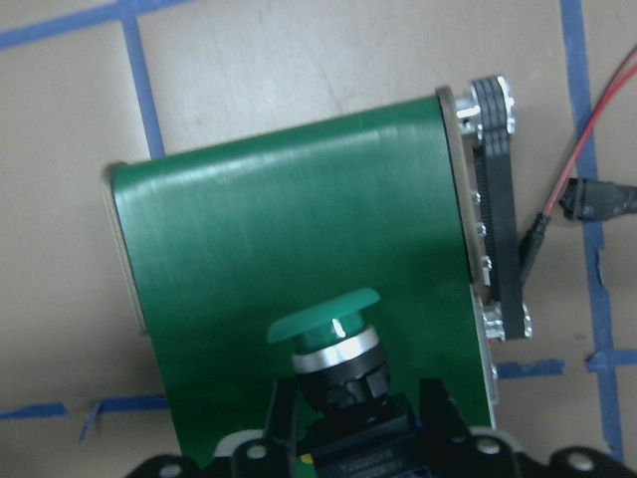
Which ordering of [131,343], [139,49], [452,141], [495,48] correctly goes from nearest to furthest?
1. [452,141]
2. [495,48]
3. [139,49]
4. [131,343]

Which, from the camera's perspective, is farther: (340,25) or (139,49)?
(139,49)

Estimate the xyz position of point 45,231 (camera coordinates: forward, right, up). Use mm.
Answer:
(303, -182, 6)

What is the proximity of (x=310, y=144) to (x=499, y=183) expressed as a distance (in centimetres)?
8.1

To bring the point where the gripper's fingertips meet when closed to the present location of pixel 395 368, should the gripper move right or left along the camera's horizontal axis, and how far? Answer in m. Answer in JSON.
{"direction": "right", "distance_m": 0.021}

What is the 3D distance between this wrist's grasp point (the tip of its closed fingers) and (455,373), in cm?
6.1

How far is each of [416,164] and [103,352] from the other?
247 millimetres

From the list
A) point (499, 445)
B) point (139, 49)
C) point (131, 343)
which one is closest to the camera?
point (499, 445)

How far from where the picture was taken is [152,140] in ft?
0.921

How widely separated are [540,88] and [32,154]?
1.004ft

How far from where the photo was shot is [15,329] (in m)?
0.320

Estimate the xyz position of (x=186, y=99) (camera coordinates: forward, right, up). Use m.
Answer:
(0.273, -0.080, 0.084)

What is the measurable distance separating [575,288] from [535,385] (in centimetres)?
6.1

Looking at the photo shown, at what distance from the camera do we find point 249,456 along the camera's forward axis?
11.0 cm

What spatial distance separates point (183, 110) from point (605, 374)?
28.7cm

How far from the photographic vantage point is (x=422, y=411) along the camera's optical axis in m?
0.146

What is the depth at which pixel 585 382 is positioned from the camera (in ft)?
0.861

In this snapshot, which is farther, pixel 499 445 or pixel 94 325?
pixel 94 325

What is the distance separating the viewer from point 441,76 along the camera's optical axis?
0.248 meters

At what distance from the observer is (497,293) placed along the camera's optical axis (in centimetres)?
21.4

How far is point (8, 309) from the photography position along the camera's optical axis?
1.044 feet

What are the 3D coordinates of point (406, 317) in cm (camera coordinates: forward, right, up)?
(20.0, 3.7, -3.3)

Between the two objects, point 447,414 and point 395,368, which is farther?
point 395,368

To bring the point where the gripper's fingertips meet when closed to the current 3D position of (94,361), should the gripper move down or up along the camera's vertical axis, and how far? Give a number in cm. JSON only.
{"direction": "down", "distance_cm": 2.5}

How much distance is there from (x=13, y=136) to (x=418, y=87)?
25.5 cm

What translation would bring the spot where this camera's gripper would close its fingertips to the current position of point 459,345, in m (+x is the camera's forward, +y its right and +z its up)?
(0.038, 0.047, 0.013)

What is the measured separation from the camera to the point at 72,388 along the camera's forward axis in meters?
0.320
